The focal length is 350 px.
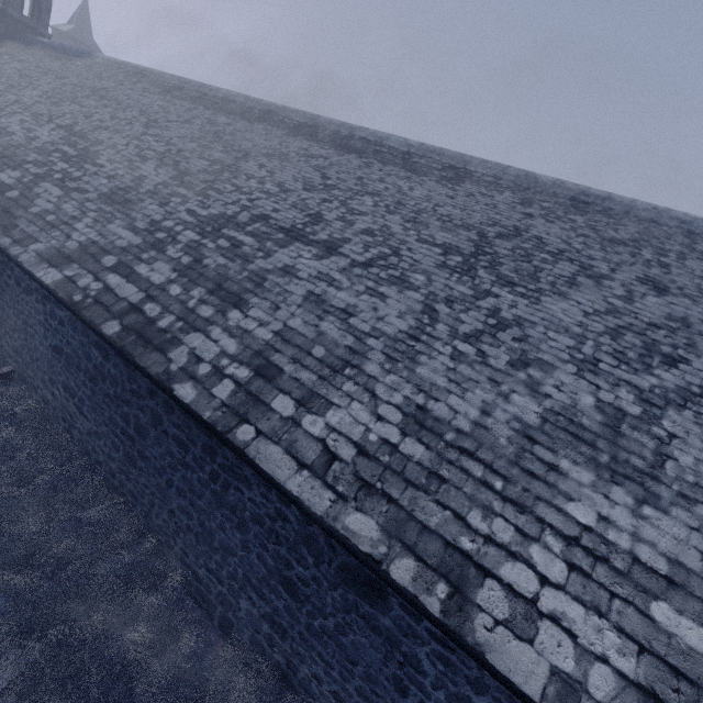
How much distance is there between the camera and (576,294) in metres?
6.05

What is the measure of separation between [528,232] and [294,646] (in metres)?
8.16

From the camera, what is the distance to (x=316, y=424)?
4.67 m

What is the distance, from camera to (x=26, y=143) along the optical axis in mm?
10453

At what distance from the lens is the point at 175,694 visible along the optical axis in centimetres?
405

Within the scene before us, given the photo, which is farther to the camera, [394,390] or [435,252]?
[435,252]

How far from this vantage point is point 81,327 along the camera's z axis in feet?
21.0

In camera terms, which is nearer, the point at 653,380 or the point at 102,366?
the point at 653,380

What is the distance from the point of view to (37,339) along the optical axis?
718 centimetres

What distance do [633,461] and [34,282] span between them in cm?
1059

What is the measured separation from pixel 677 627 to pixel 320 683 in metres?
3.89

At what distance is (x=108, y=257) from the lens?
698 centimetres

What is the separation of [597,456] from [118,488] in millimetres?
7376

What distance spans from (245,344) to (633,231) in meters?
8.07

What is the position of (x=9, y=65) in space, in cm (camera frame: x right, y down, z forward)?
(-1517, -1269, 1559)

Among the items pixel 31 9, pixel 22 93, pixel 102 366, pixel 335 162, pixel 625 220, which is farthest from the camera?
pixel 31 9

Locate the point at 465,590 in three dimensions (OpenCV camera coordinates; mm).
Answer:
(1137, 2390, 3516)

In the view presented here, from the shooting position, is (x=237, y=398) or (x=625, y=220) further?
(x=625, y=220)

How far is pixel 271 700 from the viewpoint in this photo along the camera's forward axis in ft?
14.4

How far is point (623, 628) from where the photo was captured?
3309 millimetres

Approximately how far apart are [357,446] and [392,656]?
225 centimetres

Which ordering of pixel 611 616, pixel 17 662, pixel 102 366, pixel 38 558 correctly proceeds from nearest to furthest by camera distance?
1. pixel 611 616
2. pixel 17 662
3. pixel 38 558
4. pixel 102 366

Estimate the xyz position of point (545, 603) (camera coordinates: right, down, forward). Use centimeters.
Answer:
(190, 247, 344)
